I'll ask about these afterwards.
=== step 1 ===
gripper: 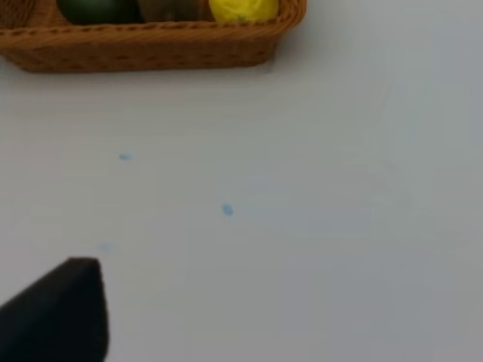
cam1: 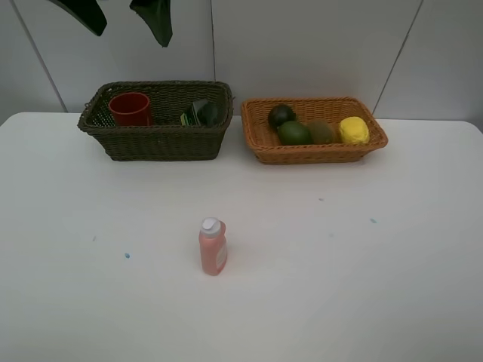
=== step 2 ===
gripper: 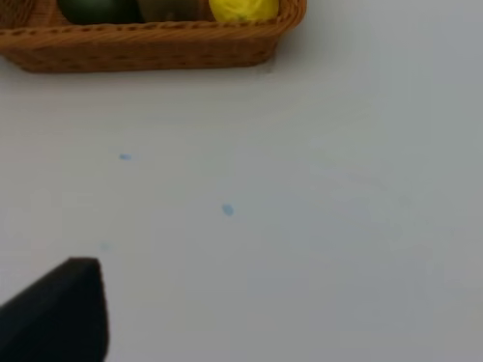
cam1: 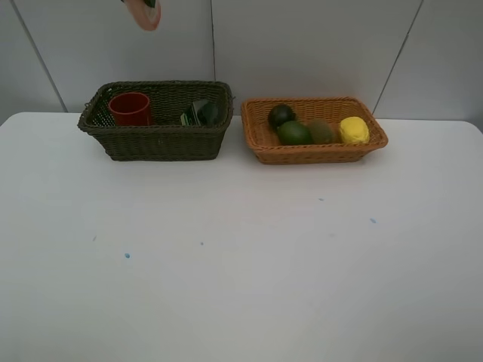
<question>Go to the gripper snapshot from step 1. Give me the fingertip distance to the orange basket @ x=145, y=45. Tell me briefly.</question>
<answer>The orange basket @ x=145, y=45 is located 363 mm from the end effector's fingertips.</answer>
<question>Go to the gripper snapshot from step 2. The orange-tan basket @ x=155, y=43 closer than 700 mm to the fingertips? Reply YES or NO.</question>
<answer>YES.</answer>
